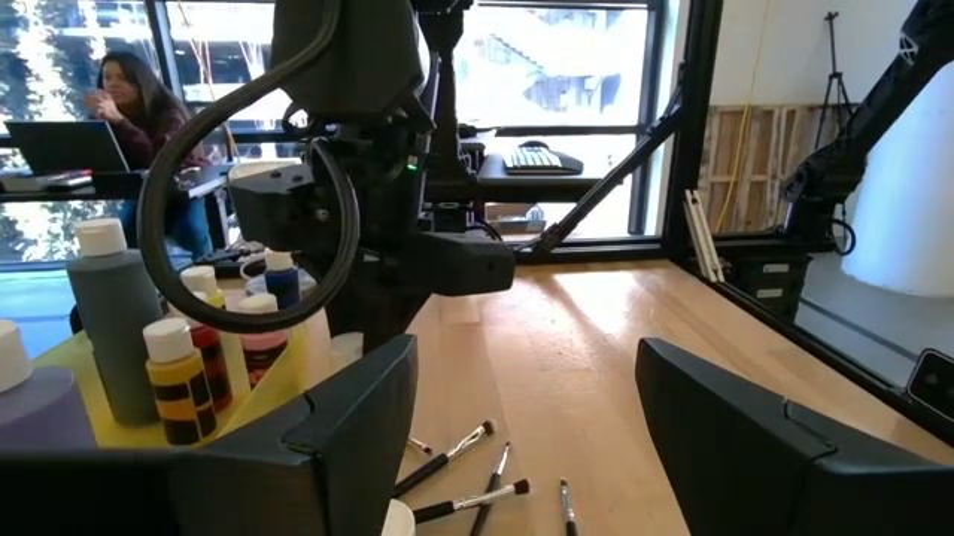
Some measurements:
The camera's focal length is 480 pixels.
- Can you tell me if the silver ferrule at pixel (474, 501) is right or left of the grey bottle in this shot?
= right
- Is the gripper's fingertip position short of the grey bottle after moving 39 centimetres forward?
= No
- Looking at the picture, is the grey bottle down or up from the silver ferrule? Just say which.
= up
